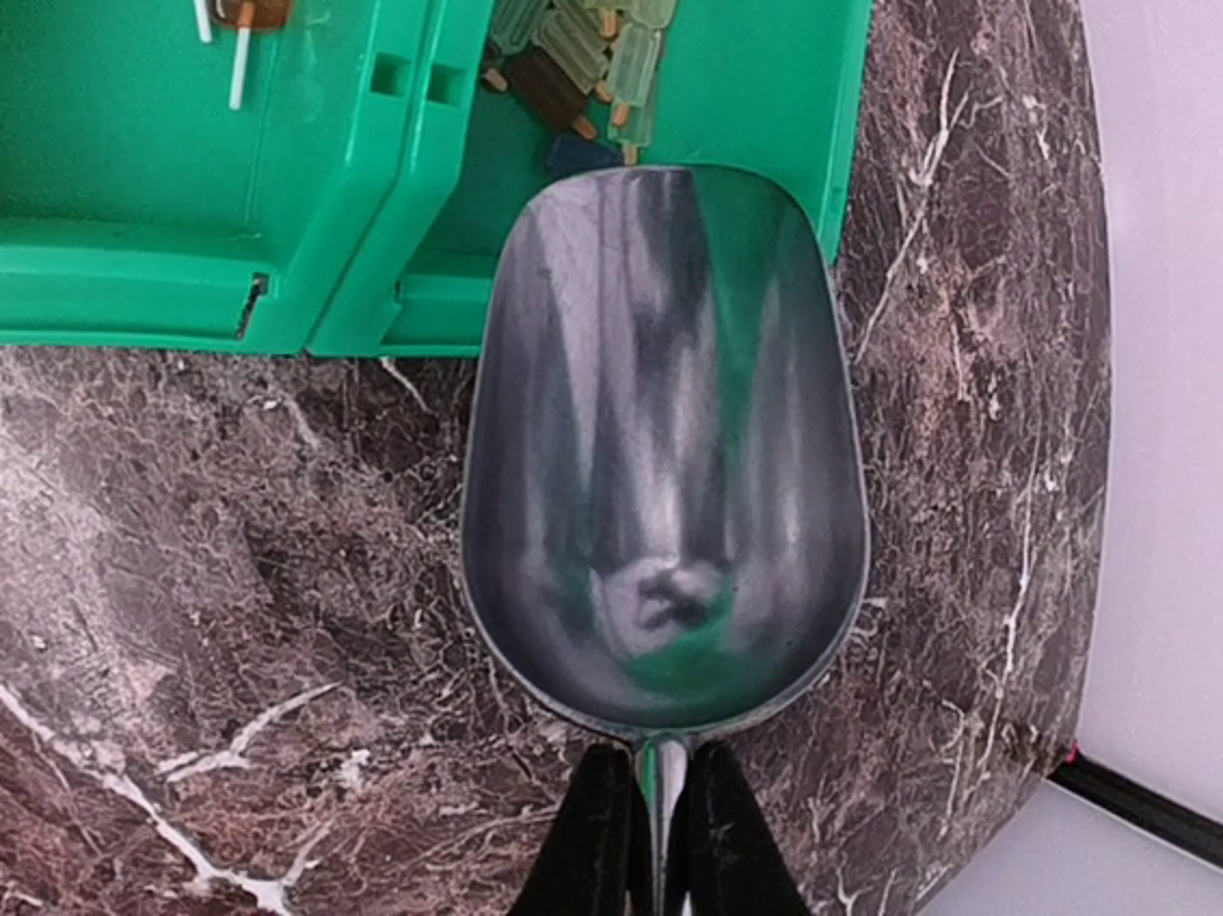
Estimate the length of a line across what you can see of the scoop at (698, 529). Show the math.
Real size ~ 5.7 cm
Endpoints: (463, 529), (867, 529)
Apparent size = 867 - 463 = 404 px
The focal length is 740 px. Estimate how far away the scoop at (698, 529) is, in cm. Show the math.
Depth = focal length * real size / apparent size = 740 * 5.7 / 404 = 10.4 cm
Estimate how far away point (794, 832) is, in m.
0.366
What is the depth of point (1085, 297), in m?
0.433
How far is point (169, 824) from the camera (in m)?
0.186
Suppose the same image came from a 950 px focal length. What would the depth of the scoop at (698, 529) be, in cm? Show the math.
Depth = focal length * real size / apparent size = 950 * 5.7 / 404 = 13.4 cm
